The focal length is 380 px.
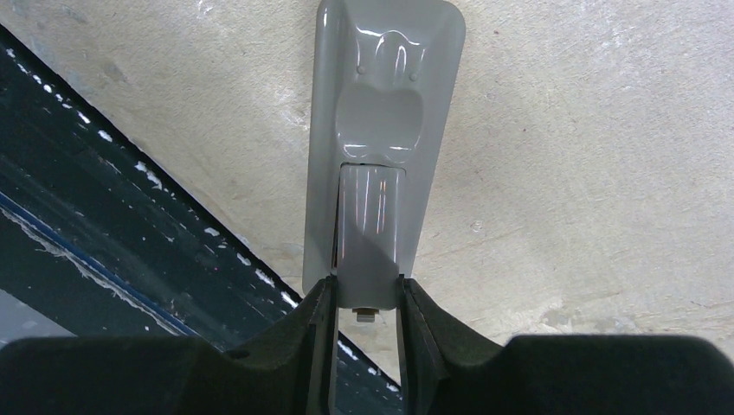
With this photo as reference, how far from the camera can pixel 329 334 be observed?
0.100m

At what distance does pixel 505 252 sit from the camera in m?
0.184

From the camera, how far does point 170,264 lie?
185mm

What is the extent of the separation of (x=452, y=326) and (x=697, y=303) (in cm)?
19.4

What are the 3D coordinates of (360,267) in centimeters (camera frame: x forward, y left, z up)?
(13.4, 0.5, -2.0)

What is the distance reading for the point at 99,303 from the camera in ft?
0.627

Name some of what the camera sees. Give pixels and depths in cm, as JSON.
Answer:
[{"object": "remote control", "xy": [386, 105], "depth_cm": 12.8}]

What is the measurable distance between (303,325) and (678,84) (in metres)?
0.164

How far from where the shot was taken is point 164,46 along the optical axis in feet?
0.448

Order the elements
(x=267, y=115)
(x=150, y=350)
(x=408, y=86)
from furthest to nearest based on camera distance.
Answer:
(x=267, y=115), (x=408, y=86), (x=150, y=350)

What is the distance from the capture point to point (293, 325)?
0.091 m

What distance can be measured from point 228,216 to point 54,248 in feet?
0.276

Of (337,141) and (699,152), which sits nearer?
(337,141)

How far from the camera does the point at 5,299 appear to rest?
190 millimetres

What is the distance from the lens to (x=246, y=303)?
198 millimetres

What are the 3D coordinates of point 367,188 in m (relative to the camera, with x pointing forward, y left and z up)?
(0.131, 0.002, 0.009)

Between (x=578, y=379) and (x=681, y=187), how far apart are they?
18.2 centimetres

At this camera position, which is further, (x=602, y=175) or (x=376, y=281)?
(x=602, y=175)
